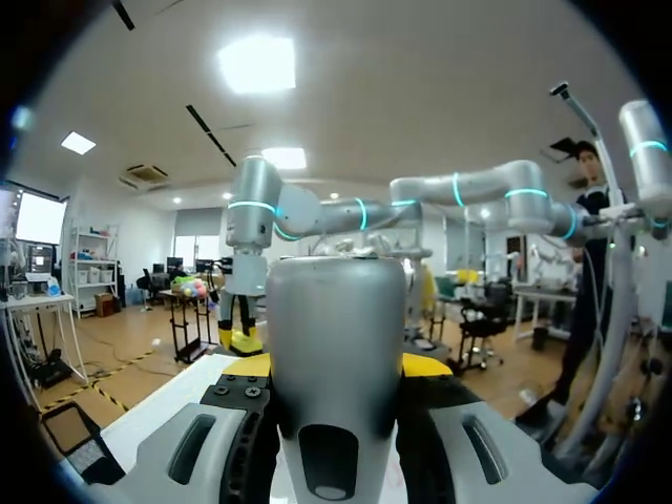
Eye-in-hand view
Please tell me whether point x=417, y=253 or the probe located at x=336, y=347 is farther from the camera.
Point x=417, y=253.
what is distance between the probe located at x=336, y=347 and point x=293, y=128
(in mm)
2780 mm.
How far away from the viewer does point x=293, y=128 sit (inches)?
89.6 in.
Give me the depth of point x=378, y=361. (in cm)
7.0 cm.
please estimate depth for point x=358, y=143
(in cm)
264.8 cm.
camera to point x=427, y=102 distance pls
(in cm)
169.4 cm.
